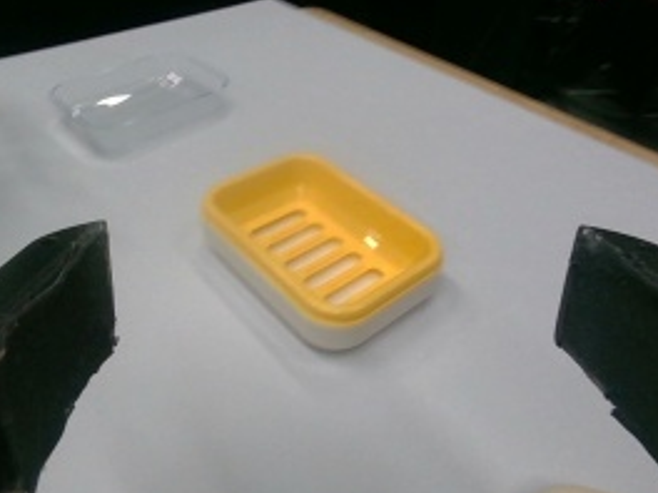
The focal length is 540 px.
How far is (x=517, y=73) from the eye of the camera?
6.696 feet

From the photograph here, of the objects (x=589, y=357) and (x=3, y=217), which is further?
(x=3, y=217)

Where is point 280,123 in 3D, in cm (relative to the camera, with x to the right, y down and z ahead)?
(-4.3, -10.8, 46.8)

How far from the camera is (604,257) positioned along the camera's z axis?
82 millimetres

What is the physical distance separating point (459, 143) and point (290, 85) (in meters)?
0.17

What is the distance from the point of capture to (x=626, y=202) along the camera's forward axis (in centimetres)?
41.8

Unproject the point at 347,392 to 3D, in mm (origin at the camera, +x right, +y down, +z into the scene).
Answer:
(9, 72, 274)

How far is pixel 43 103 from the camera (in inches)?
18.21

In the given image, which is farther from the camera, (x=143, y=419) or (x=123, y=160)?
(x=123, y=160)

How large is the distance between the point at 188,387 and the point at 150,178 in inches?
7.31

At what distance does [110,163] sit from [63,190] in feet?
0.15

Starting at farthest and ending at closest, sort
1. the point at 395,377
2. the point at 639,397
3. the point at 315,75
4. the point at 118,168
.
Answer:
the point at 315,75 > the point at 118,168 > the point at 395,377 > the point at 639,397

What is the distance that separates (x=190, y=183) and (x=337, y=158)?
0.388ft

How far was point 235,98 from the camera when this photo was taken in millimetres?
496

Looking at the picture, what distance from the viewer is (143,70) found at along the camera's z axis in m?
0.52

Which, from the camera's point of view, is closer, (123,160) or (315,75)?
(123,160)

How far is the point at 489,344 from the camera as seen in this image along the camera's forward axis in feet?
1.00

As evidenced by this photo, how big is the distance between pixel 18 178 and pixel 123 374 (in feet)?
0.67

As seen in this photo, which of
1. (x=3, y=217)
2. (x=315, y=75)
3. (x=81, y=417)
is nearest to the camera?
(x=81, y=417)

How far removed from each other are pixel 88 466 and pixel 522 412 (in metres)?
0.20

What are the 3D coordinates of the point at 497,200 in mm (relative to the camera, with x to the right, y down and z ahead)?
(122, -34, 407)

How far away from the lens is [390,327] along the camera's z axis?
30.8 cm

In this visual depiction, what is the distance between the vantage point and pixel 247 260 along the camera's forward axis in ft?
0.97
